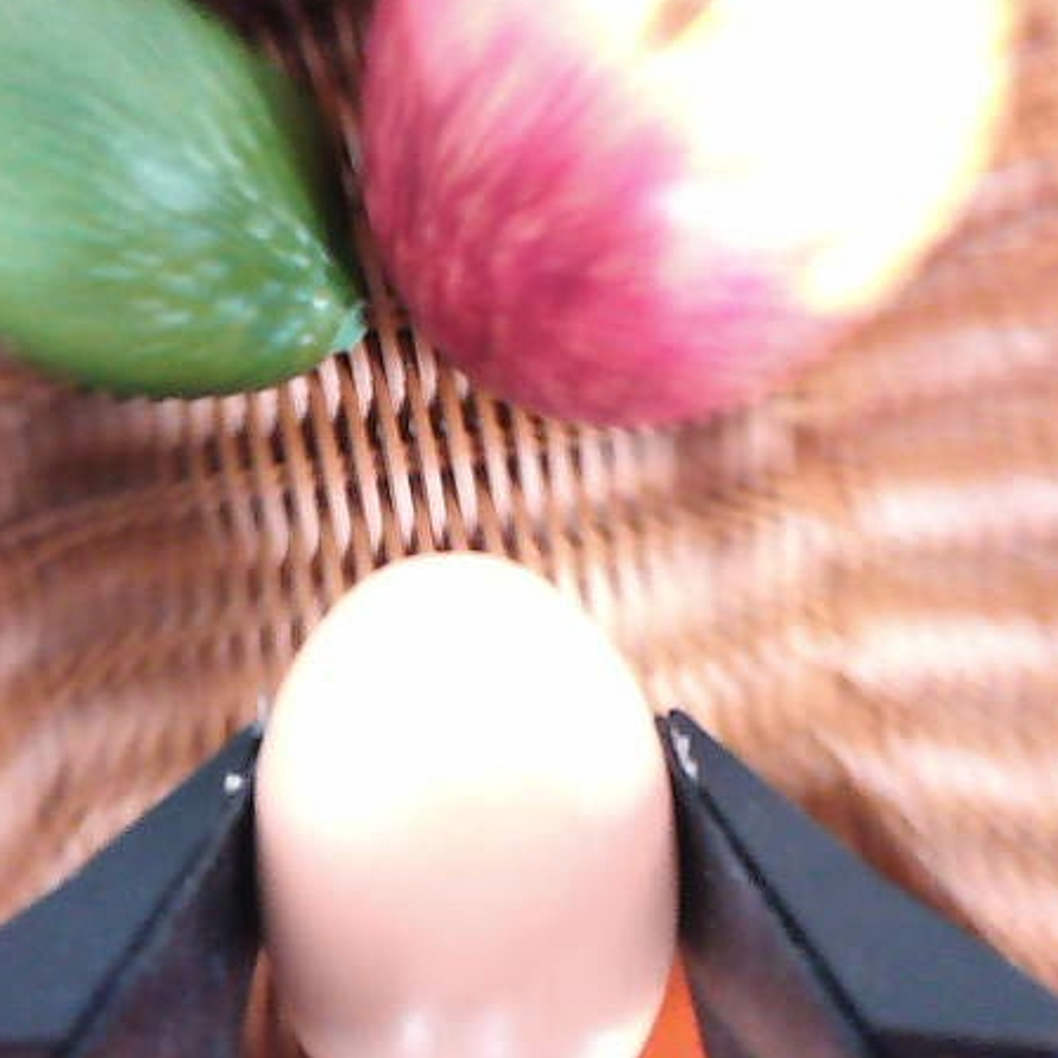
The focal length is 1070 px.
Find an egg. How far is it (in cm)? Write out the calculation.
Location: (471, 846)
Edges: (256, 807), (671, 807)
Size in the image = 671 - 256 = 415 px
Actual size ≈ 4.0 cm
Depth = focal length × actual size / size in the image = 1070 × 4.0 / 415 = 10.3 cm
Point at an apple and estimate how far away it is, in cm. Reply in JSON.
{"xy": [664, 152], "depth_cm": 10.5}
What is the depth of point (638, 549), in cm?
17.8
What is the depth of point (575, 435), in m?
0.18
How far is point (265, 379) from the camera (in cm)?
14.6
